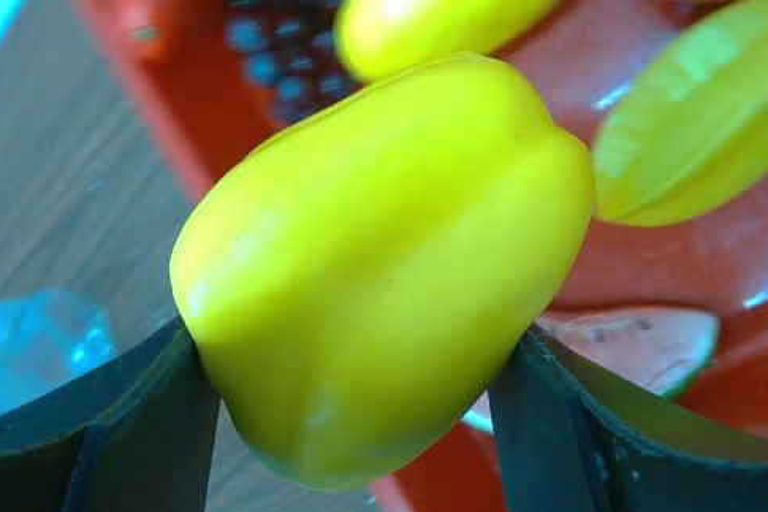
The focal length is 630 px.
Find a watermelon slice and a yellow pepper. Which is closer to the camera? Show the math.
Watermelon slice: pixel (654, 346), depth ≈ 26.3 cm
Yellow pepper: pixel (361, 275), depth ≈ 10.3 cm
Comparison: 10.3 < 26.3
Closer: yellow pepper
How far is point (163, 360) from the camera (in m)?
0.10
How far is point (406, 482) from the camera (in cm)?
27.1
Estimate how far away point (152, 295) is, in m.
0.42
